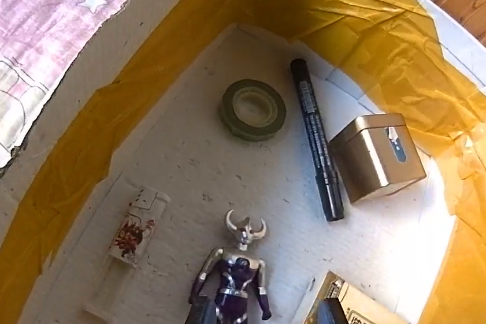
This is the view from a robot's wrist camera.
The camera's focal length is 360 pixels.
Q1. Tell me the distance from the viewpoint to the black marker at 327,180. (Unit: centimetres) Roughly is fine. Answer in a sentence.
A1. The black marker at 327,180 appears at a camera distance of 24 cm.

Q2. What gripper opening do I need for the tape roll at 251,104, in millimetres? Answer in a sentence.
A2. The true width of the tape roll at 251,104 is 47 mm.

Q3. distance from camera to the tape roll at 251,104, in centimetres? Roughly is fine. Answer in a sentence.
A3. The range from the camera to the tape roll at 251,104 is 25 cm.

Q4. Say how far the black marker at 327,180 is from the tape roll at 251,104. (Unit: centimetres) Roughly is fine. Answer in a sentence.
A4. The Euclidean distance from the black marker at 327,180 to the tape roll at 251,104 measures 8 cm.

